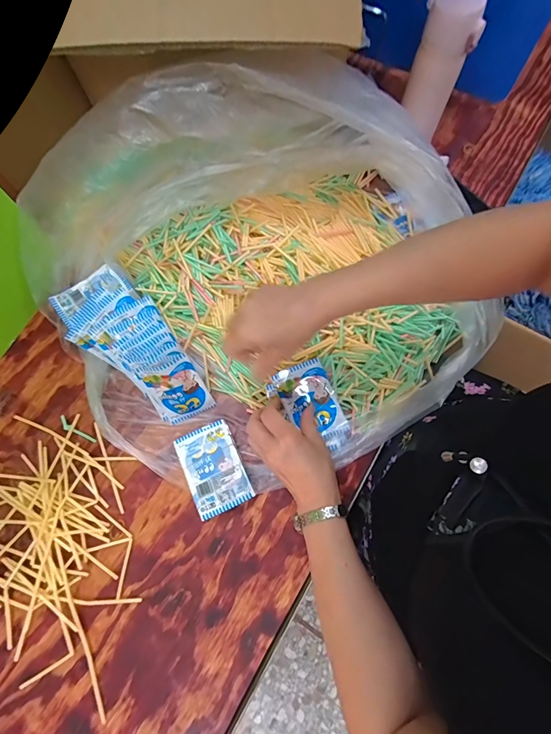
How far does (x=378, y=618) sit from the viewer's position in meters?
0.320

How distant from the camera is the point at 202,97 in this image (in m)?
0.388

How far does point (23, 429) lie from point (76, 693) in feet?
1.046

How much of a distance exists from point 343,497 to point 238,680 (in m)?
0.231

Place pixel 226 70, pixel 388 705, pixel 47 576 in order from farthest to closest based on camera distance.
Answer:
pixel 47 576, pixel 226 70, pixel 388 705

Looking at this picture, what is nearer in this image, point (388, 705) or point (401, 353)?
point (388, 705)

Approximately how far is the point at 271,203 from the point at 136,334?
28.1 centimetres

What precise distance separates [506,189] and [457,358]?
0.339 metres

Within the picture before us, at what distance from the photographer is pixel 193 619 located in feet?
1.374

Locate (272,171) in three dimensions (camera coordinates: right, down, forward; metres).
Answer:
(-0.004, -0.258, 0.473)

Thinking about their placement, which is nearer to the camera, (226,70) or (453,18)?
(226,70)

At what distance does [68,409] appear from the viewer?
1.624ft

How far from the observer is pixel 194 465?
44.2 centimetres

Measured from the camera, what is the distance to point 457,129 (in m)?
0.636

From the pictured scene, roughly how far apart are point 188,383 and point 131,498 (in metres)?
0.167

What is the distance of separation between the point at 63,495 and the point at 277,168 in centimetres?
50.2

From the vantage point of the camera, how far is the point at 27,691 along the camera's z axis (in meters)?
0.400

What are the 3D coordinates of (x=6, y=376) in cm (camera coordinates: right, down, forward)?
(-38.8, 1.4, 51.6)

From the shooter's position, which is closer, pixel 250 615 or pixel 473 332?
pixel 250 615

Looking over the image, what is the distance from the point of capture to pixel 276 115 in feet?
1.386

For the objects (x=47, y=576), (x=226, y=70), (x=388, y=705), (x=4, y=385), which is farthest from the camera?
(x=4, y=385)

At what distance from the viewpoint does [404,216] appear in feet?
1.783

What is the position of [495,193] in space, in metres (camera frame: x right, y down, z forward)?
(0.362, -0.285, 0.589)
